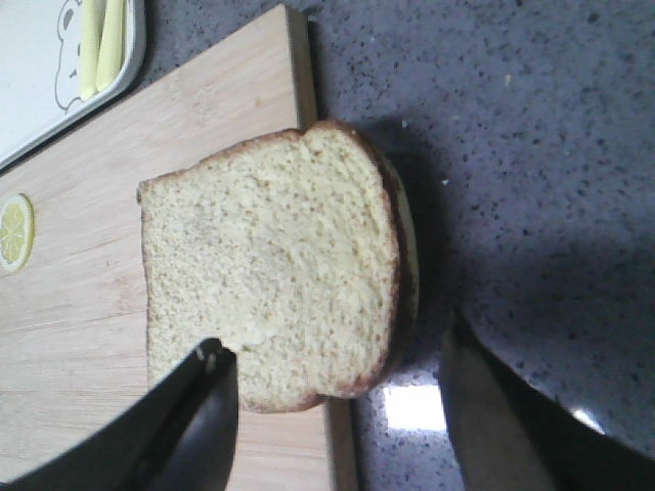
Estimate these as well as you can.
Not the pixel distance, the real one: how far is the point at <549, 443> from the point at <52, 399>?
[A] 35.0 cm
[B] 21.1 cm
A
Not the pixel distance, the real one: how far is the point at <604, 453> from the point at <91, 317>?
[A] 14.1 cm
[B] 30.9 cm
B
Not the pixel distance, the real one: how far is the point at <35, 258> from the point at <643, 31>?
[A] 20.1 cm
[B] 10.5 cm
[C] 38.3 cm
C
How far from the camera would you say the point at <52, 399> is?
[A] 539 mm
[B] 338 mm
B
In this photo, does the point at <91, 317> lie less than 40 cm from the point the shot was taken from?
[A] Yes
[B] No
A
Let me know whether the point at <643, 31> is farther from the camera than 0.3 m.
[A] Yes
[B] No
B
